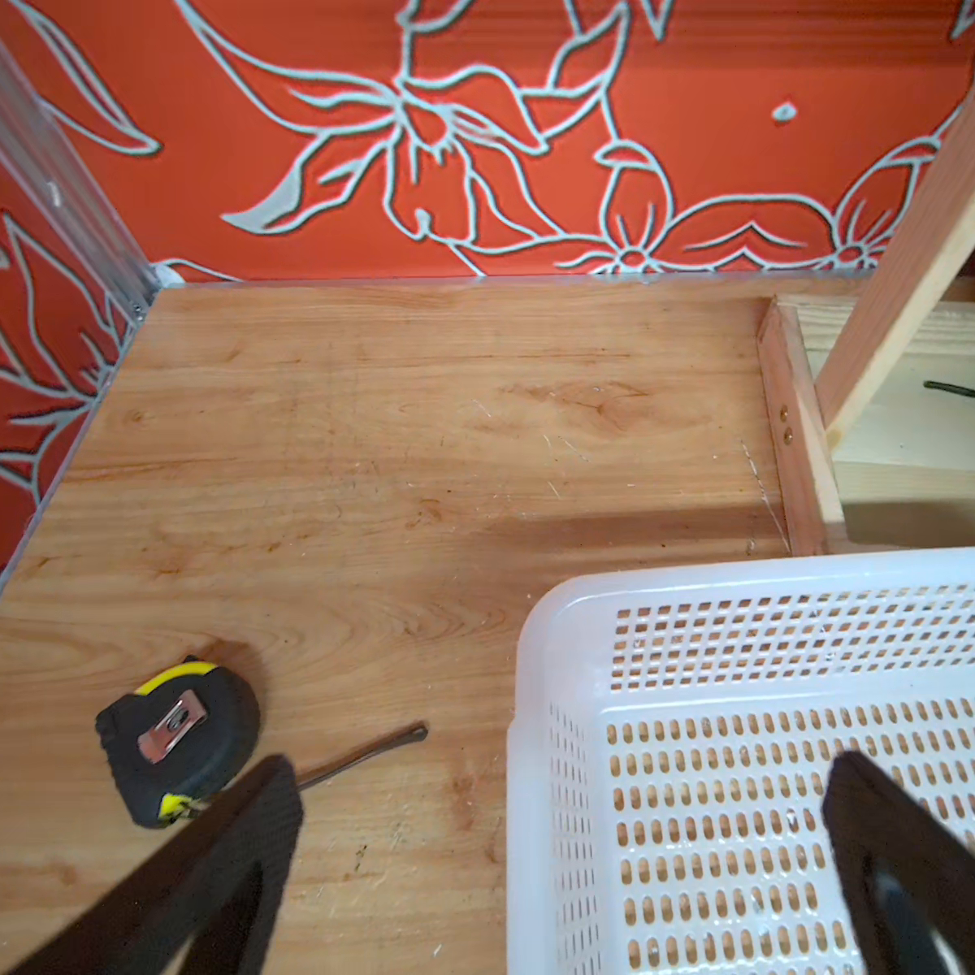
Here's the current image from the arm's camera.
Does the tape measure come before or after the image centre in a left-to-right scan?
before
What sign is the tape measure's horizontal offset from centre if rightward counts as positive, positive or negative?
negative
